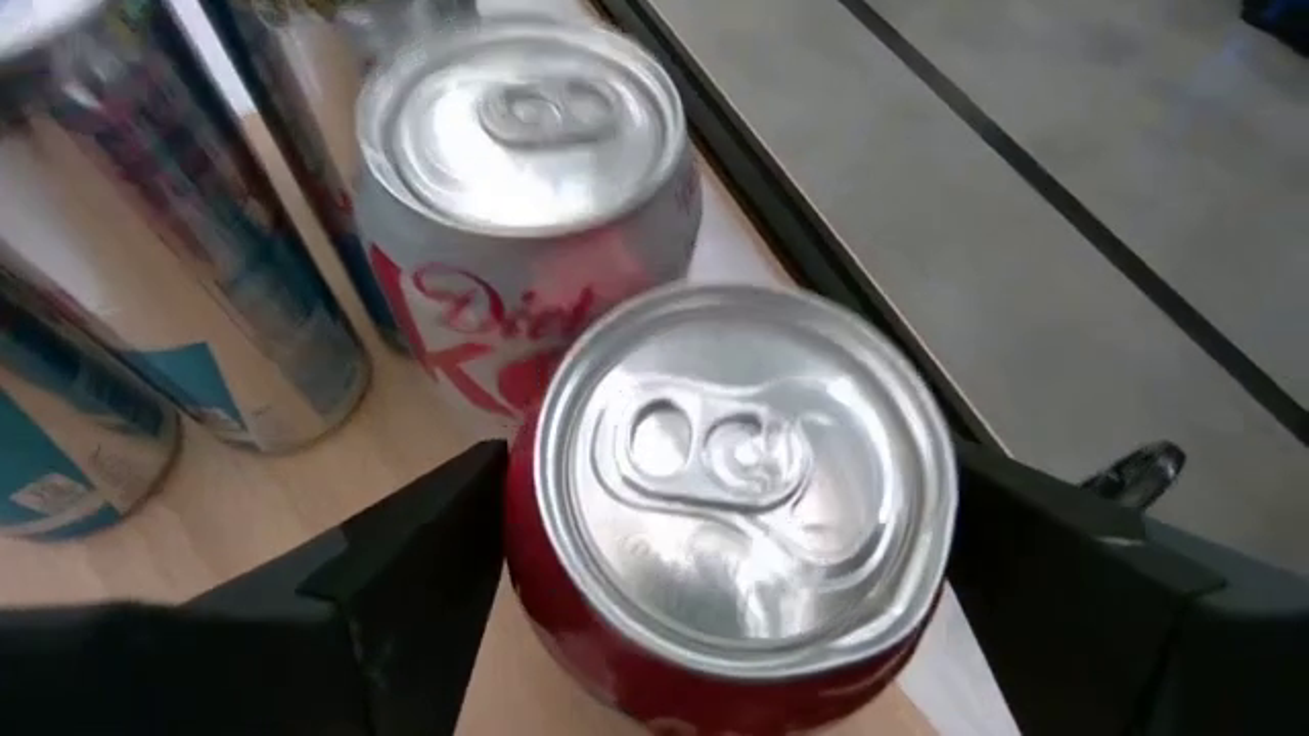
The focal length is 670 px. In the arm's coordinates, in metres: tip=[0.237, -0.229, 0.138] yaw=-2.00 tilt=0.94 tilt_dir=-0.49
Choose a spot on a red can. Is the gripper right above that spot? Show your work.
Red can: pixel (729, 481)
Spot straight below the gripper: (712, 480)
Error right in the picture: about -0.003 m
Error up in the picture: about -0.011 m
Picture right, in the arm's axes = (cos(yaw), sin(yaw)) = (cos(-2.00), sin(-2.00)) = (-0.416, -0.909)
Picture up, in the arm's axes = (-sin(yaw), cos(yaw)) = (0.909, -0.416)
Move = error right * picture right + error up * picture up = -0.003 * (-0.416, -0.909) + (-0.011) * (0.909, -0.416) = (-0.009, 0.007) m
Goal = tip + move = (0.237, -0.229) + (-0.009, 0.007) = (0.228, -0.222) m
Length of the move = sqrt((-0.009)^2 + 0.007^2) = 0.011 m
Lined up (within 0.02 m)? 0.011 < 0.02, so yes
